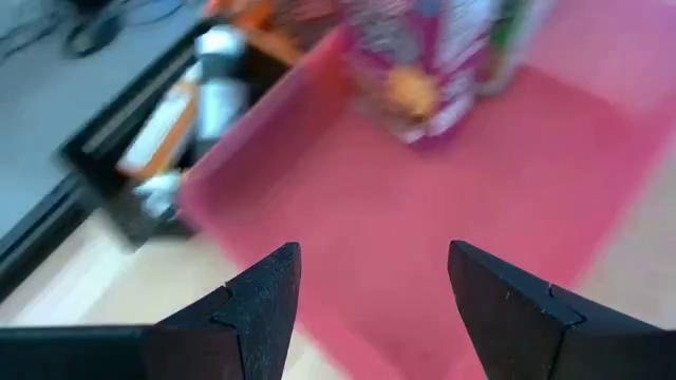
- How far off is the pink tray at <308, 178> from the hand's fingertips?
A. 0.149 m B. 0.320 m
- A
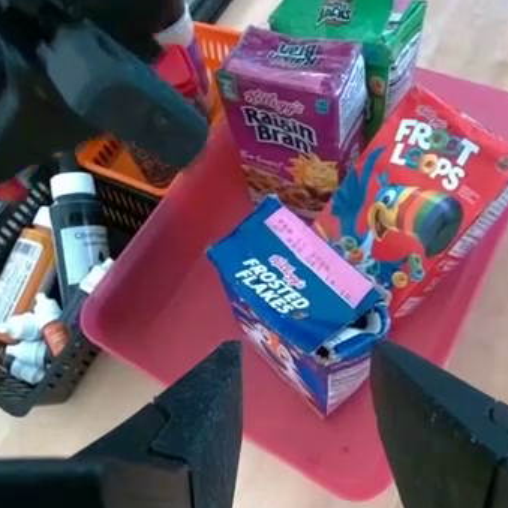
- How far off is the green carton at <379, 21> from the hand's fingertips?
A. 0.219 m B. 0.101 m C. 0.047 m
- A
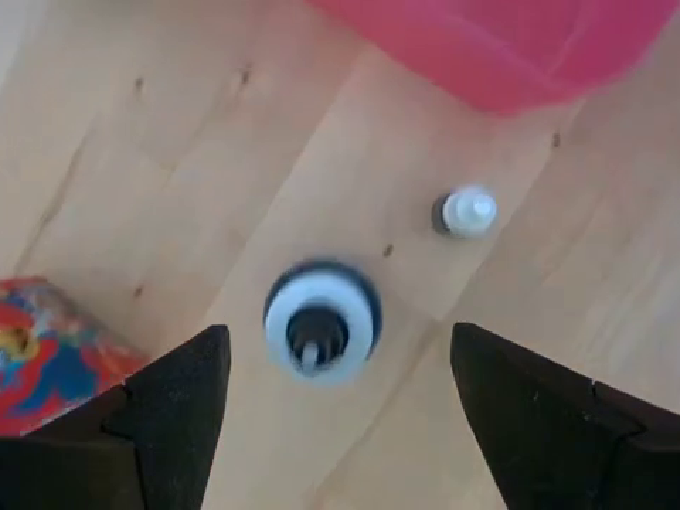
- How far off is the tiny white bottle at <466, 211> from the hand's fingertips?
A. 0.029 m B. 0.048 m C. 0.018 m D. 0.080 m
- D
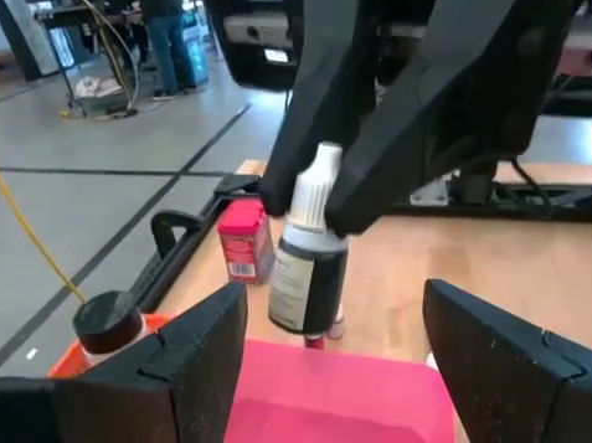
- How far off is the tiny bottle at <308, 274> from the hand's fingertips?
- 0.013 m.
